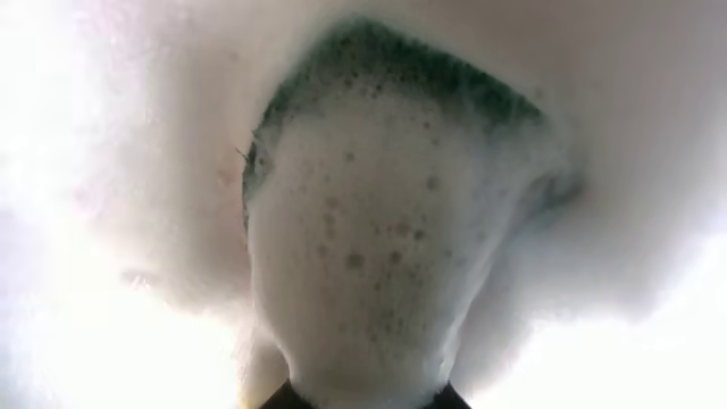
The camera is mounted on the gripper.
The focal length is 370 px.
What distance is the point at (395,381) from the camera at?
6.9 cm
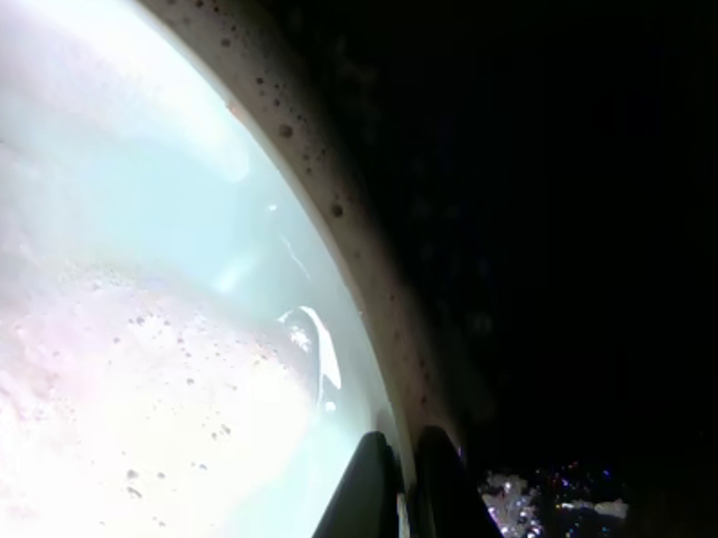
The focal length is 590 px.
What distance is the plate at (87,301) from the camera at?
11.2 cm
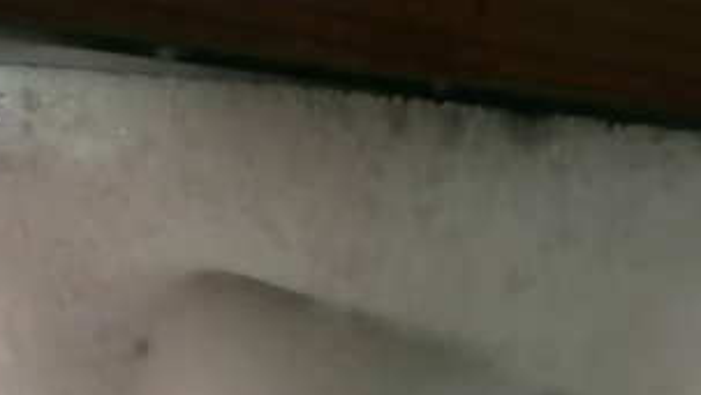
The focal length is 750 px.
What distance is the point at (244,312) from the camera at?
9.0 cm
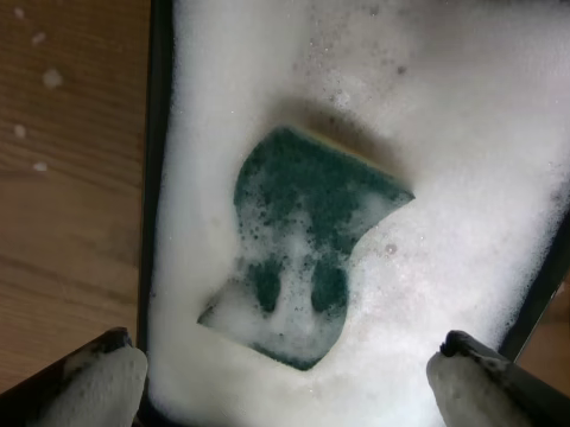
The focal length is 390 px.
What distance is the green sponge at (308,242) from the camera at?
19.7 cm
